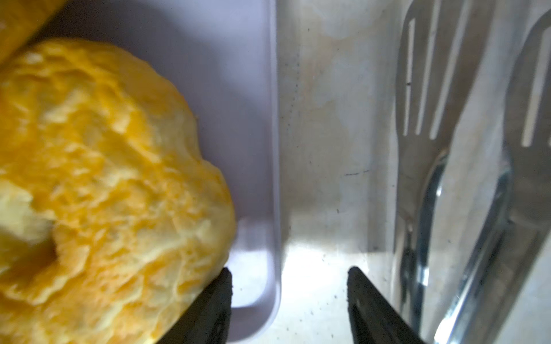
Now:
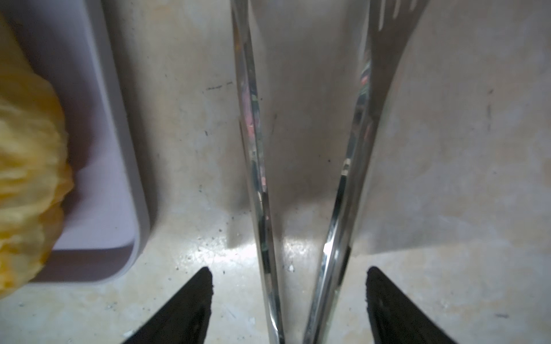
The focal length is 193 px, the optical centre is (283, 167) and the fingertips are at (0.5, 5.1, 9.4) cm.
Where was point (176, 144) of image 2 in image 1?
[308, 218]
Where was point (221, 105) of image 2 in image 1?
[356, 188]
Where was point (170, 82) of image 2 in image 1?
[313, 168]
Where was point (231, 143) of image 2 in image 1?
[359, 220]
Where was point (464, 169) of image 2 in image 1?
out of view
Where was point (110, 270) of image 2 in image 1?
[255, 325]
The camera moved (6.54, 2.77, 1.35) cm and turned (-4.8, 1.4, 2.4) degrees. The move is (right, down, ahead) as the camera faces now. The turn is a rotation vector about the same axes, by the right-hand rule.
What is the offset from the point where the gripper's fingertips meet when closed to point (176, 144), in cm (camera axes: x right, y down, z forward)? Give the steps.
Same point in image 1: (308, 218)
Lens distortion: small
Corrected for the turn = (308, 218) rotated by (4.8, -1.4, -2.4) degrees = (305, 200)
Parallax in x = 305 − 176 = 129 px
Pixels from centre = 305 − 283 = 22 px
Depth = (focal length × move right − pixels from centre × move ahead) ÷ parallax = (193 × 6.54 − 22 × 1.35) ÷ 129 = (1262.22 − 29.7) ÷ 129 = 1232.52 ÷ 129 = 9.6 cm
Right of the camera = (x − centre x) × depth ÷ focal length = (176 − 283) × 9.6 ÷ 193 = -5.3 cm
Down from the camera = (y − centre y) × depth ÷ focal length = (144 − 167) × 9.6 ÷ 193 = -1.1 cm
From the fingertips = (right, down, depth) − fingertips = (-5.3, -1.1, 9.6) − (0.5, 5.1, 9.4) = (-5.8, -6.2, 0.2) cm
Would closing now pinch that exact spot? no
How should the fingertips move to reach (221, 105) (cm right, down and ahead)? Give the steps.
Same point in image 1: (356, 188)
Lens distortion: small
Corrected for the turn = (356, 188) rotated by (4.8, -1.4, -2.4) degrees = (351, 169)
Parallax in x = 351 − 221 = 130 px
Pixels from centre = 351 − 283 = 68 px
Depth = (focal length × move right − pixels from centre × move ahead) ÷ parallax = (193 × 6.54 − 68 × 1.35) ÷ 130 = (1262.22 − 91.8) ÷ 130 = 1170.42 ÷ 130 = 9.0 cm
Right of the camera ≈ -2.9 cm
Down from the camera ≈ -2.7 cm
From the fingertips = (right, down, depth) − fingertips = (-2.9, -2.7, 9.0) − (0.5, 5.1, 9.4) = (-3.4, -7.8, -0.4) cm
Would closing now pinch that exact spot? no
